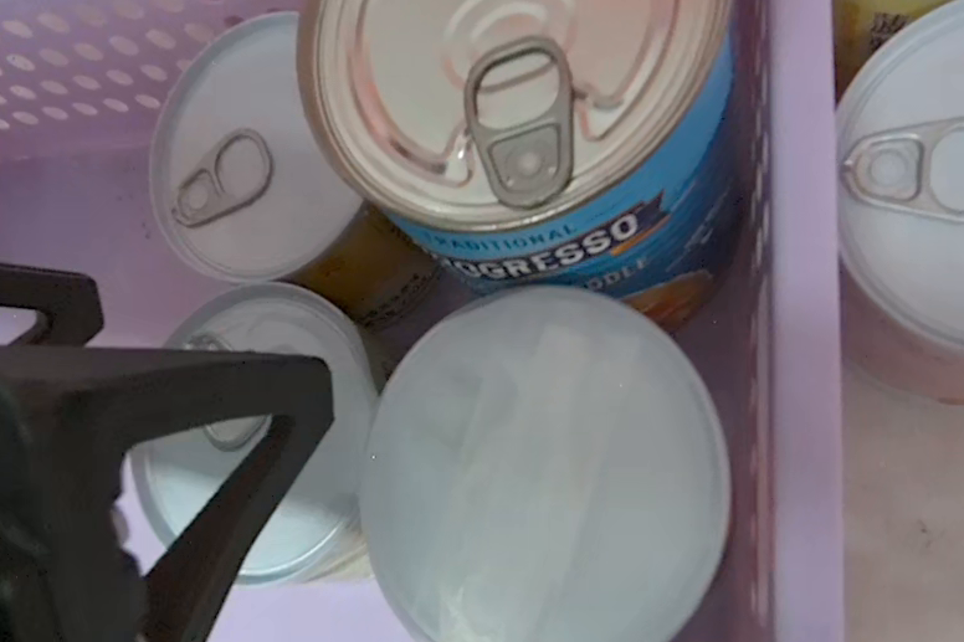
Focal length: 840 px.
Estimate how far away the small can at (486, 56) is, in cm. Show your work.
Real span ≈ 8.8 cm
Opposite edges: (299, 62), (730, 50)
Span in the image = sqrt((730 - 299)^2 + (62 - 50)^2) = 431 px
Depth = focal length * real span / span in the image = 840 * 8.8 / 431 = 17.2 cm
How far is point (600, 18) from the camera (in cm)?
15.8
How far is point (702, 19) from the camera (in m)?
0.150
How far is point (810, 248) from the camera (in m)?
0.164
